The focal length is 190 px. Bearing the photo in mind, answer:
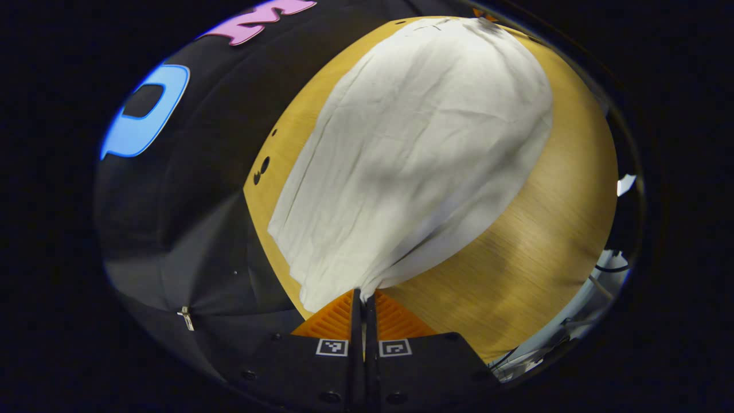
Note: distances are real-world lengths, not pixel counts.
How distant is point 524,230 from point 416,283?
4.12 inches

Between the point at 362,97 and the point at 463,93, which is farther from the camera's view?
the point at 362,97

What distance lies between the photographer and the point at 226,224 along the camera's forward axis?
1.642 feet

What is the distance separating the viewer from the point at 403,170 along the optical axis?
17.2 centimetres

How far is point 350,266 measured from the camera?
7.22 inches

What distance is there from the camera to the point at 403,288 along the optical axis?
14.9 centimetres

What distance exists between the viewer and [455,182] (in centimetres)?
13.6

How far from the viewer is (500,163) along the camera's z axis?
0.371 ft

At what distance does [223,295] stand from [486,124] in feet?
2.430

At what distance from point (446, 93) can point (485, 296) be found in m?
0.234

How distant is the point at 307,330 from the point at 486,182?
0.556 ft

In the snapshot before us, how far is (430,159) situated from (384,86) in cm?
18.0

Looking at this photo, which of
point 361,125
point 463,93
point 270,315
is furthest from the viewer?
point 270,315

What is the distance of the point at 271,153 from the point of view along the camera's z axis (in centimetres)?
44.3

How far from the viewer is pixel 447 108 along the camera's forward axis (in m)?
0.153

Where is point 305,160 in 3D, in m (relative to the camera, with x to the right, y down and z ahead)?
(-0.110, -0.098, 0.303)

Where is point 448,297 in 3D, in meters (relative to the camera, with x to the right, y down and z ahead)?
(0.067, 0.083, 0.124)

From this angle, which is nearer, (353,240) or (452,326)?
(452,326)

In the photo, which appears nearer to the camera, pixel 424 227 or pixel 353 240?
pixel 424 227

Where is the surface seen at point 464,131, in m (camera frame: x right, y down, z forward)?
(0.089, -0.082, 0.138)

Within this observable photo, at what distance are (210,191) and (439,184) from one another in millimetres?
633

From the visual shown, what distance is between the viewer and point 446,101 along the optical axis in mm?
154

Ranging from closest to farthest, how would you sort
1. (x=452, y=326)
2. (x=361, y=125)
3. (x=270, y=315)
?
(x=452, y=326), (x=361, y=125), (x=270, y=315)
